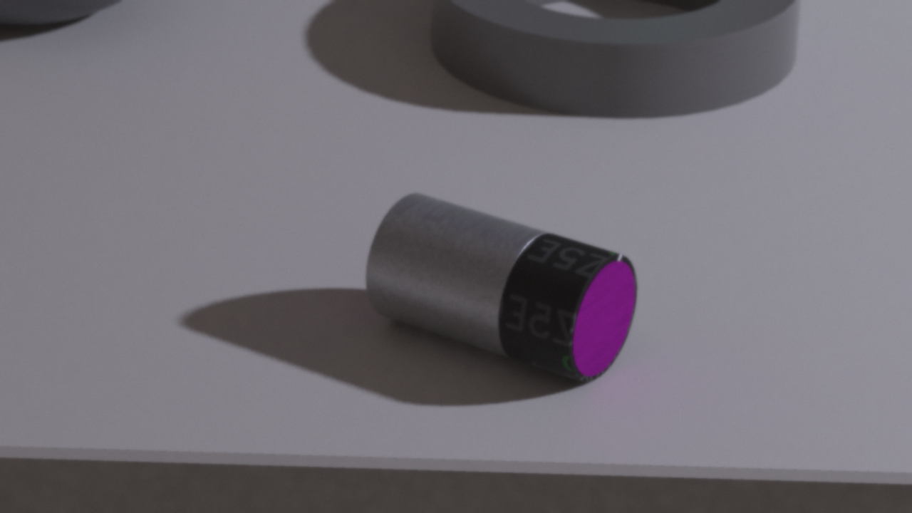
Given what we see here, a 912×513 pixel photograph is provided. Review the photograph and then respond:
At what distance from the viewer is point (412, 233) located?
0.748 meters

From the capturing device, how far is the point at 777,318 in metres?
0.774

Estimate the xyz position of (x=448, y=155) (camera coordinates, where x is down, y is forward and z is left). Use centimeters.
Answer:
(-2.9, 86.0, 0.2)

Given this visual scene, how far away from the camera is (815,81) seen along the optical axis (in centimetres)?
91.3

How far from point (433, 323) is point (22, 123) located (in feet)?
0.603

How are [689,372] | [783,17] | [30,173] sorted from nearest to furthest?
[689,372] → [30,173] → [783,17]

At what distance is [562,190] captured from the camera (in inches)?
33.10

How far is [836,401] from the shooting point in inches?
28.95

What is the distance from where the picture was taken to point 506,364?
0.749 metres

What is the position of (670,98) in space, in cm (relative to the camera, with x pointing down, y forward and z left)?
(-4.7, 88.5, -6.4)

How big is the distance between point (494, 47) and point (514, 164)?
5.1cm

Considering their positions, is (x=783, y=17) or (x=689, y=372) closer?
(x=689, y=372)

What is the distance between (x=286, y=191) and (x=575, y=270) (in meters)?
0.136

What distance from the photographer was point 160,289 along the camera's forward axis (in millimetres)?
782

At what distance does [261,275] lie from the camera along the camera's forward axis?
0.791m

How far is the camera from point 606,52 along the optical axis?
0.876 m

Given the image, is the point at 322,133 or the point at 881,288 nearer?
the point at 881,288

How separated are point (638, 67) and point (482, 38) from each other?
1.93 inches

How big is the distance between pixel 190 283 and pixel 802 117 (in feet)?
0.681

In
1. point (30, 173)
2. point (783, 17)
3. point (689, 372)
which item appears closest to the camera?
point (689, 372)

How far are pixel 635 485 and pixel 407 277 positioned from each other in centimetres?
8.4

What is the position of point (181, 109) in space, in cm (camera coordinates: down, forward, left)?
(-4.4, 88.6, 8.2)

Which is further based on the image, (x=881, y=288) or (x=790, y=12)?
(x=790, y=12)
